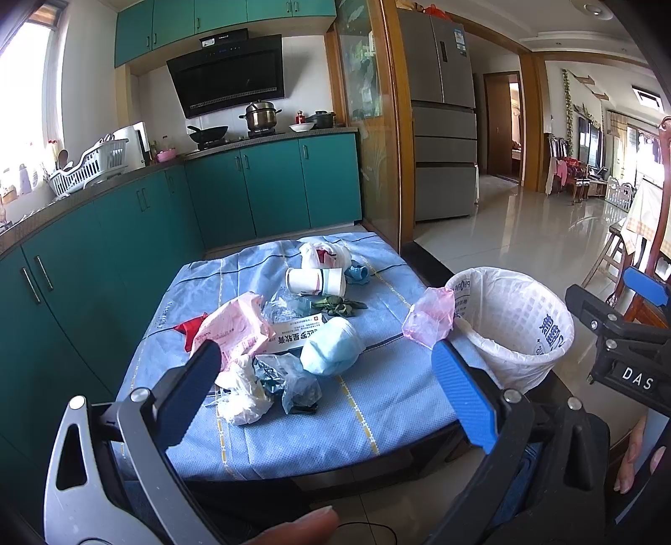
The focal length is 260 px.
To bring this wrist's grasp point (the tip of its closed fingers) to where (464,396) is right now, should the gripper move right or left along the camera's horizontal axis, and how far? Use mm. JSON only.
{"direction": "right", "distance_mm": 53}

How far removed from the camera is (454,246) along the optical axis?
5.292 ft

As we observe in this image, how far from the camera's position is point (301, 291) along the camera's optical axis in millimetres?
413

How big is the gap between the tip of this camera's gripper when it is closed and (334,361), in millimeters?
158

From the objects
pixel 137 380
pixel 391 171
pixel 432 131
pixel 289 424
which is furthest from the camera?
pixel 432 131

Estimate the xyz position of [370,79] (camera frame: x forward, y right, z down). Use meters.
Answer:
(1.249, 0.278, -1.166)

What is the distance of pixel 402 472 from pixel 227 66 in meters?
2.47

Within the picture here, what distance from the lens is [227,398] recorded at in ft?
0.86

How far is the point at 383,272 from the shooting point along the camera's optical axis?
502 millimetres

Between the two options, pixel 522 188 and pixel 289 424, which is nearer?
pixel 289 424

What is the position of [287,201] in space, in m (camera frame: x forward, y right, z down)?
(1.849, -0.275, -0.501)

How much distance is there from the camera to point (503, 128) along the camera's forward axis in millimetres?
3506

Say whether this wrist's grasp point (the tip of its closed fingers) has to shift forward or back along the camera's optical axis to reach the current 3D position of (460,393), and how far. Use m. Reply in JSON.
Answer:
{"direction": "back", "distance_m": 0.048}

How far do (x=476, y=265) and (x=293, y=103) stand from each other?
6.388 ft

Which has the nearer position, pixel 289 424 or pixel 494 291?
pixel 289 424

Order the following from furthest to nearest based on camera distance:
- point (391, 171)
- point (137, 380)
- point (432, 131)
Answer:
point (432, 131) > point (391, 171) > point (137, 380)

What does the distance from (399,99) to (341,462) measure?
1.44 metres

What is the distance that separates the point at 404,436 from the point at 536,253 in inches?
76.53

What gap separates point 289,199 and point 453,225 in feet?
4.41

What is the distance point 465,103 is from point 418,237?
1.22 m

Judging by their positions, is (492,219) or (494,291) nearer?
(494,291)

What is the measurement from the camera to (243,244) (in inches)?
75.36

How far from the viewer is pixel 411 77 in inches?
55.02

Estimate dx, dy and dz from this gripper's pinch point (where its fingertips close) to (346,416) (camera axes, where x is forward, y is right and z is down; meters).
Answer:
(0.121, 0.023, 0.127)

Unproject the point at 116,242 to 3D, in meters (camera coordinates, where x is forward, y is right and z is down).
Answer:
(0.714, -0.766, -0.100)

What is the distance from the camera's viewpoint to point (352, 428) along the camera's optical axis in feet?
0.78

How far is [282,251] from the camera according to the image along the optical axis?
2.008 ft
